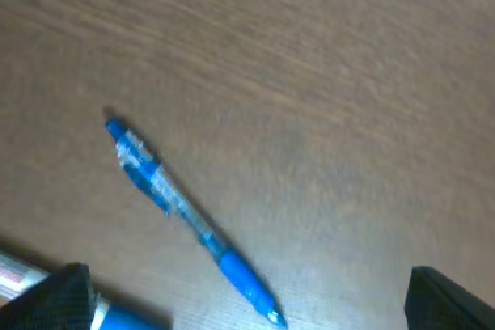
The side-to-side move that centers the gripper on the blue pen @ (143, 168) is 5.6 cm to the left.
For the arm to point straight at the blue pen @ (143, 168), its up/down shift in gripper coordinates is 3.7 cm down.
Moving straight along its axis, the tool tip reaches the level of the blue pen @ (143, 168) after 11.6 cm.
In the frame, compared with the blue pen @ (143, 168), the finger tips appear lower.
